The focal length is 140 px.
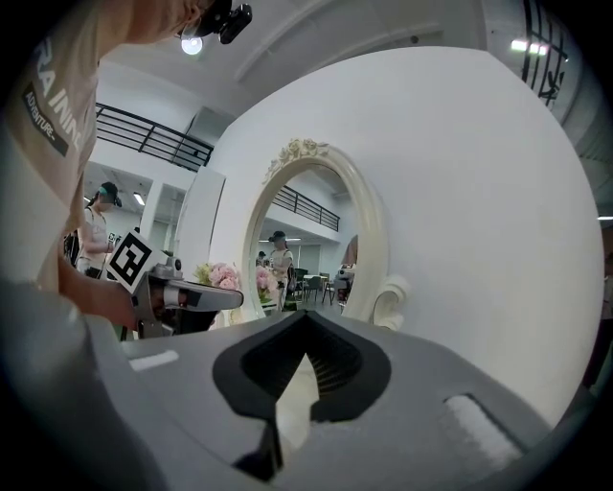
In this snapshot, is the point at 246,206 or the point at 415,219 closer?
the point at 415,219

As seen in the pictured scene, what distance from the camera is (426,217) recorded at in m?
0.219

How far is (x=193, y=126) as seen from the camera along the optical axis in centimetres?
259.6

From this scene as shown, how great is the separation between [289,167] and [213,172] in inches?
42.51

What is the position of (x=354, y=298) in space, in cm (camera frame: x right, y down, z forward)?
(8.6, 10.4, 24.7)

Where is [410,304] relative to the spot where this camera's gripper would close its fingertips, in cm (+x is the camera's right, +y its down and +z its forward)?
(18.6, 5.6, 10.3)

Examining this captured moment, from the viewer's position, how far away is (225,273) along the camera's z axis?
0.484m

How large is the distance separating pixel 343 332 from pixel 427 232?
247 millimetres

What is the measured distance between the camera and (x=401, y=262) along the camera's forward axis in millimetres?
233

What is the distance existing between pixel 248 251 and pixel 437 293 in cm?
60.8

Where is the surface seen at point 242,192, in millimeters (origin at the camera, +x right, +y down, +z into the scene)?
(-385, -294, 801)

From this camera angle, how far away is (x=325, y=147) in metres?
0.360

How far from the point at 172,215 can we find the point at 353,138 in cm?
463.1

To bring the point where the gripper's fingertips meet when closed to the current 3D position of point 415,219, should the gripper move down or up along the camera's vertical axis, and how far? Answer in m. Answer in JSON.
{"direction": "up", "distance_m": 0.095}

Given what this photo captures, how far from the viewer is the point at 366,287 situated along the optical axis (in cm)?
23.7

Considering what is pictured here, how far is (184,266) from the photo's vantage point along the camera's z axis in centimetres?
94.8

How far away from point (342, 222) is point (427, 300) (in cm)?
23.8

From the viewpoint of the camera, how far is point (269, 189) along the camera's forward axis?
0.545m

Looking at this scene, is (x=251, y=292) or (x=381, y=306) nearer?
(x=381, y=306)

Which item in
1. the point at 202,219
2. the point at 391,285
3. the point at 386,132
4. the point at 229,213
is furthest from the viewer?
the point at 202,219

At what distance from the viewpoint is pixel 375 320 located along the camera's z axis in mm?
218

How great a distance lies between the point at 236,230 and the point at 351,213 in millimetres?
682

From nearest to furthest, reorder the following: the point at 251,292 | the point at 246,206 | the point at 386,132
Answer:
the point at 386,132 < the point at 251,292 < the point at 246,206

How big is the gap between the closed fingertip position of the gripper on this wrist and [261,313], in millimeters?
475

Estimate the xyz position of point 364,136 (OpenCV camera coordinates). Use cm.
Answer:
(15.2, -28.0, 32.4)

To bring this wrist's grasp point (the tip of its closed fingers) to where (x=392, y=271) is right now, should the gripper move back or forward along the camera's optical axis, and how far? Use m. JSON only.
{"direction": "forward", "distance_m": 0.133}

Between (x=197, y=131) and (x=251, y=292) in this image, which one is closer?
(x=251, y=292)
